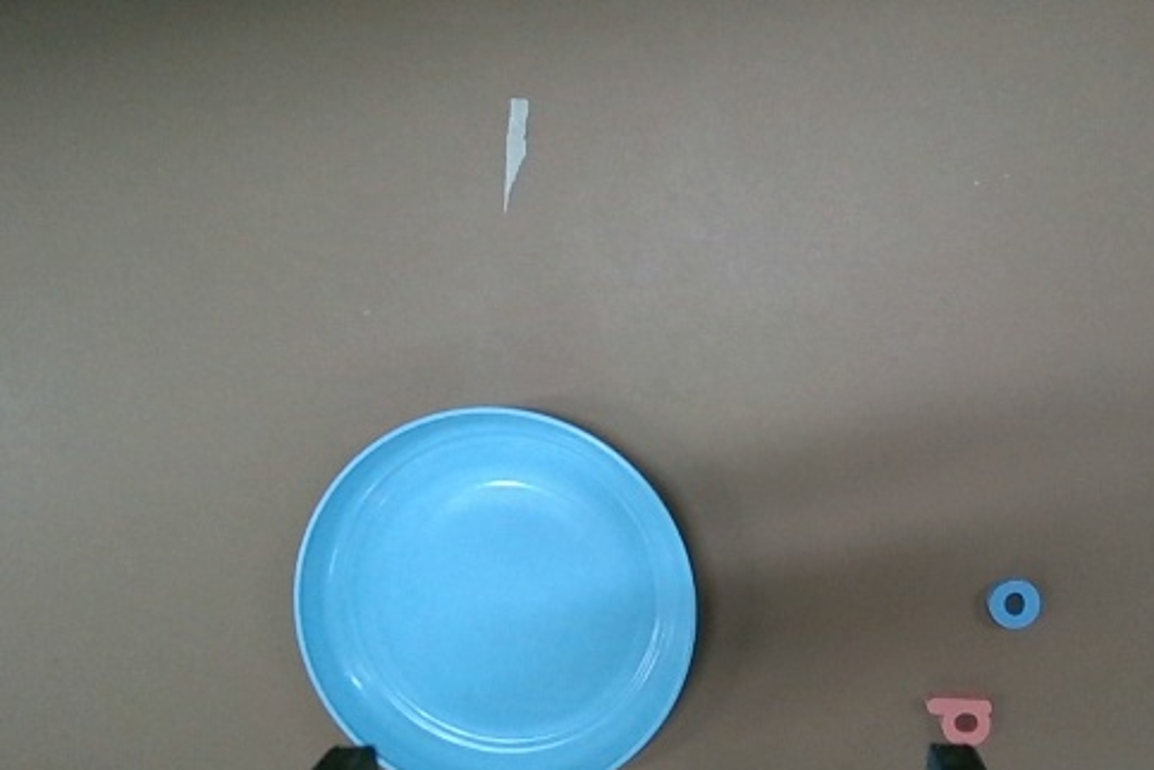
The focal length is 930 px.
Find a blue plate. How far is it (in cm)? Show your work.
Location: (498, 596)
Opposite edges: (295, 606), (694, 606)
Size in pixels = 694 − 295 = 399 px
Actual size ≈ 19.6 cm
Depth = focal length × actual size ÷ size in pixels = 930 × 19.6 ÷ 399 = 45.7 cm
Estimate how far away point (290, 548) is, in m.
0.47
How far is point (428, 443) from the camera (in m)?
0.45
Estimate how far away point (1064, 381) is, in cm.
45.1
